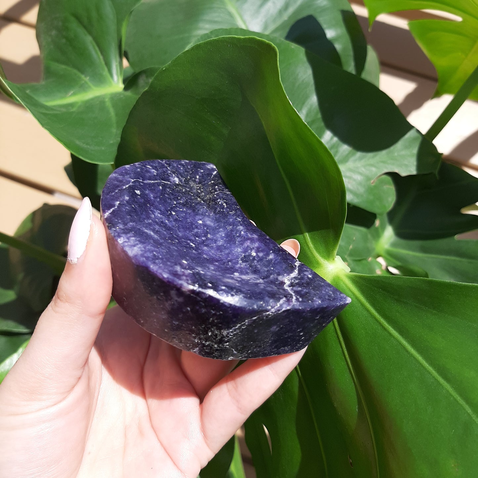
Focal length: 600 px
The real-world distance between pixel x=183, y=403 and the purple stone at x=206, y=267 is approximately 9 centimeters.
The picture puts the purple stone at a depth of 19 centimeters.
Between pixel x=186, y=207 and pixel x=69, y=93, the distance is 10 centimeters.
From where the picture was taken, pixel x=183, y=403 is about 26 centimeters away.
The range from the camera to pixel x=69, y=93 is 27 centimeters.
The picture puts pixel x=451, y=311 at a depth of 20 centimeters.
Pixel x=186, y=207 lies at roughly 21 centimeters from the camera.
